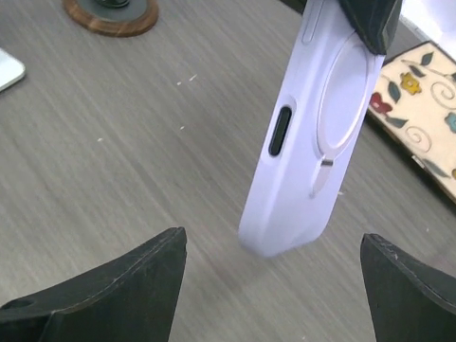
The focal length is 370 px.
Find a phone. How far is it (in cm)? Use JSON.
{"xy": [332, 71], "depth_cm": 13.4}
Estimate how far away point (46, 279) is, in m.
0.259
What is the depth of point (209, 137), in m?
0.356
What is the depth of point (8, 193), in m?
0.276
